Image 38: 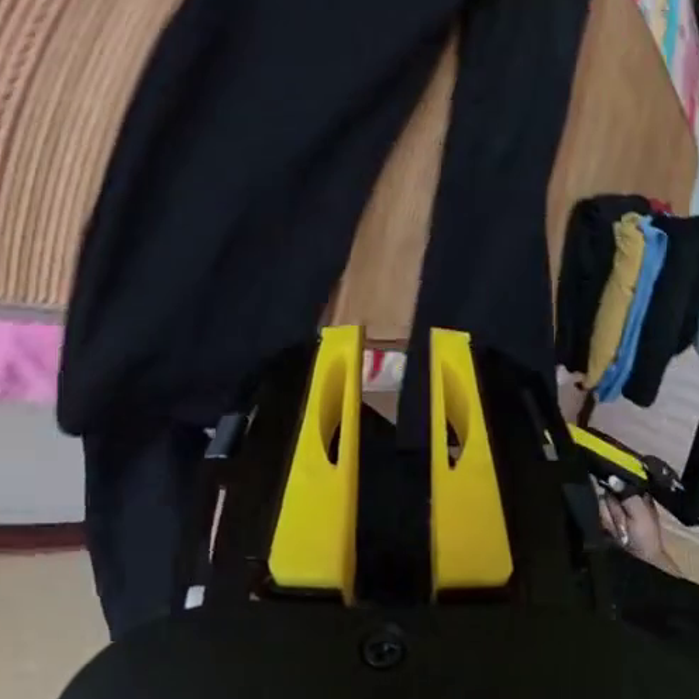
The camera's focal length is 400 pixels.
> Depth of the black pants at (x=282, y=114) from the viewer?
275 millimeters
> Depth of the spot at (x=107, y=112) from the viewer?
242 millimeters
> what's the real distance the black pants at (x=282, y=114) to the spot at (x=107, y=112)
138 millimeters
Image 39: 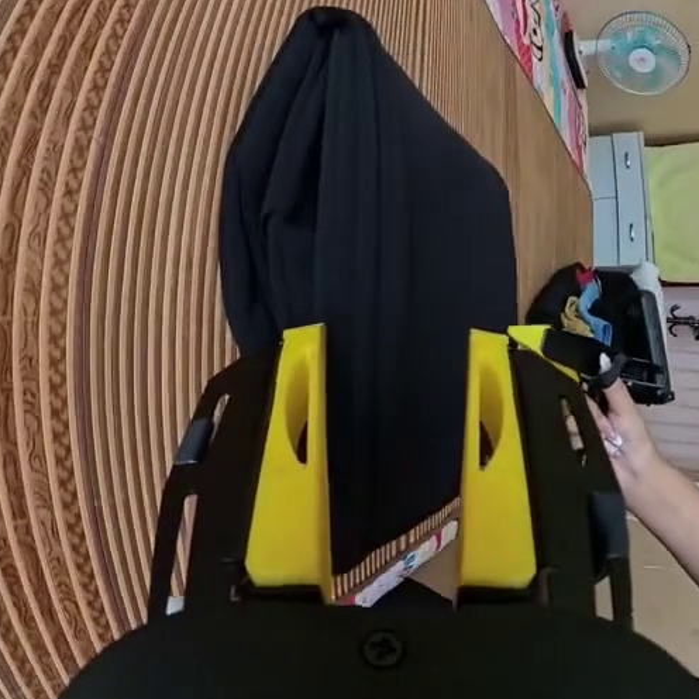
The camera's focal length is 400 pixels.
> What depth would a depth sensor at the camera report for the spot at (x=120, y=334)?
195 millimeters
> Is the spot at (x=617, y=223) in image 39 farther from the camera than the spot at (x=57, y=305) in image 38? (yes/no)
yes
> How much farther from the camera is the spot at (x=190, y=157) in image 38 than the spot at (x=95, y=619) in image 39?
70 millimeters
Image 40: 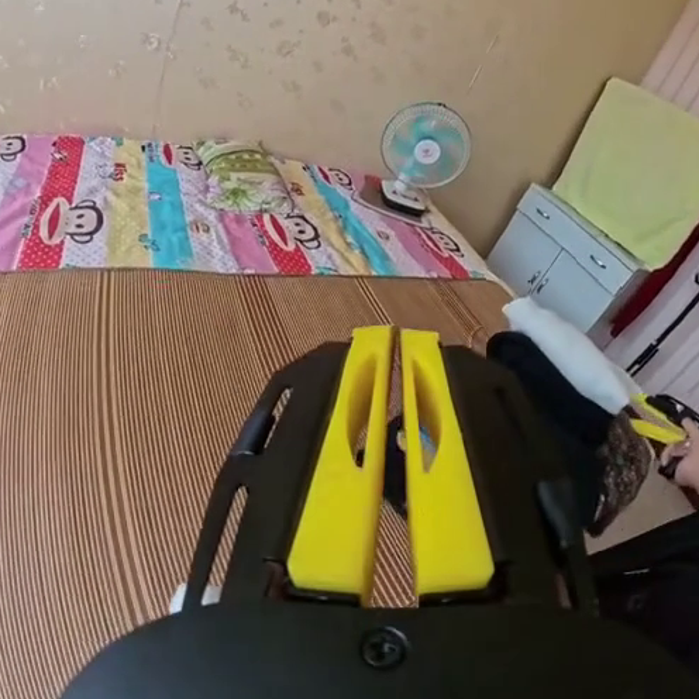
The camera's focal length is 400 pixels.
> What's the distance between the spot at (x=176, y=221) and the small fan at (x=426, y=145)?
1139 millimeters
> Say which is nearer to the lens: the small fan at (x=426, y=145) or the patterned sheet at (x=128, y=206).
the patterned sheet
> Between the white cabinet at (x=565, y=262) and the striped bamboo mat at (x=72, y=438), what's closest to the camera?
the striped bamboo mat
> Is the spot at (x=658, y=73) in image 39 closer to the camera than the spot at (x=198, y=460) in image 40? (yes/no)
no
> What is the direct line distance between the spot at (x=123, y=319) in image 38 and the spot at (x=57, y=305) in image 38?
68 millimeters
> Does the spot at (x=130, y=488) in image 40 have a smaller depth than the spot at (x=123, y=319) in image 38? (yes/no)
no
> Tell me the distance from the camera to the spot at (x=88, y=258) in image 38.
253 millimeters
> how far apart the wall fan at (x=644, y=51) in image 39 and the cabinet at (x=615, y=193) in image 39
1361 millimeters
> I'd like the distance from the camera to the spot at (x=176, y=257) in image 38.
281 millimeters
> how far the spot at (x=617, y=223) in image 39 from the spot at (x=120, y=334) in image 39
2961 millimeters
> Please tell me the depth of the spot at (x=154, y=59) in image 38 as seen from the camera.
225 millimeters
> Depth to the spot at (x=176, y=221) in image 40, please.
1151 millimeters
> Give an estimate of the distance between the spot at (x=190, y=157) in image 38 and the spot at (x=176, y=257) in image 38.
75 millimeters
